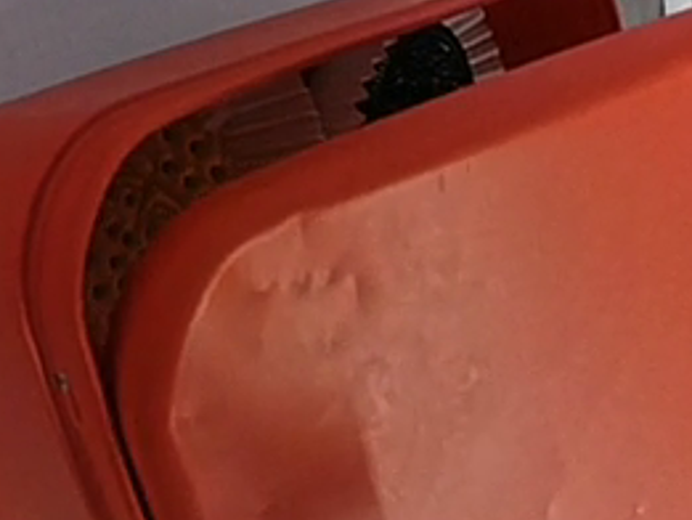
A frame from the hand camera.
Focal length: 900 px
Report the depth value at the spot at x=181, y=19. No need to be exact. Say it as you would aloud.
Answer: eighteen centimetres
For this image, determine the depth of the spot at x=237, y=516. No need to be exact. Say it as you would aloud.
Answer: ten centimetres
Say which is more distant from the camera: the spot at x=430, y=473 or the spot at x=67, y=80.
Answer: the spot at x=67, y=80
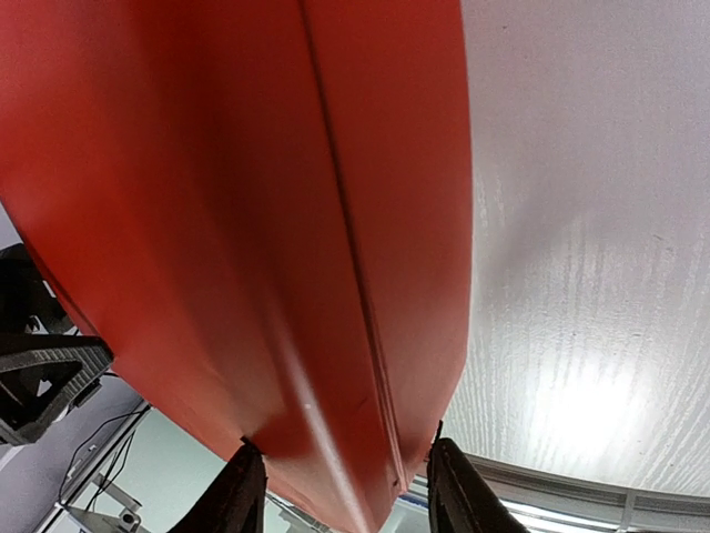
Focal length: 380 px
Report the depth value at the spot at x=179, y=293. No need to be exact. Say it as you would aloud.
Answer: six centimetres
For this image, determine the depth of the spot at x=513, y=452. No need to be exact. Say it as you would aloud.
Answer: sixteen centimetres
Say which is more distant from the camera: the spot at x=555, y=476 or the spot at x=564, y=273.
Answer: the spot at x=555, y=476
